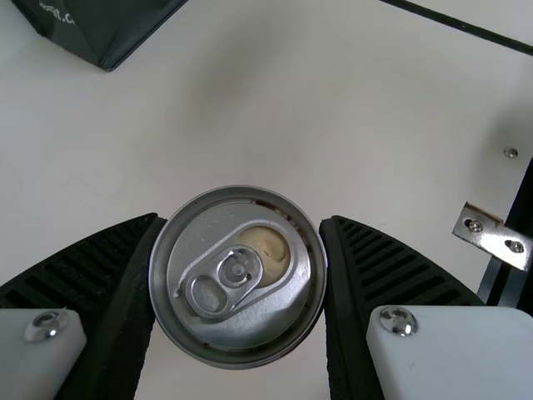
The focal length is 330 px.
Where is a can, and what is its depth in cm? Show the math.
Pixel: (239, 262)
Opposite edges: (229, 368), (245, 187)
Span in pixels = √((245 - 229)² + (368 - 187)²) = 182 px
True span ≈ 5.5 cm
Depth = focal length · true span / span in pixels = 330 · 5.5 / 182 = 10.0 cm
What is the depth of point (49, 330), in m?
0.066
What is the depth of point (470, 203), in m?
0.325
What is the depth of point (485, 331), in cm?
6.4
